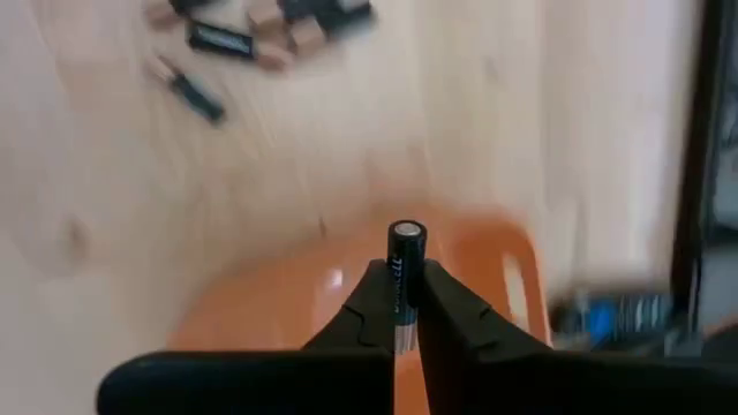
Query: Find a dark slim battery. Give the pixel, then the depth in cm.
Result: (405,248), 9.6 centimetres
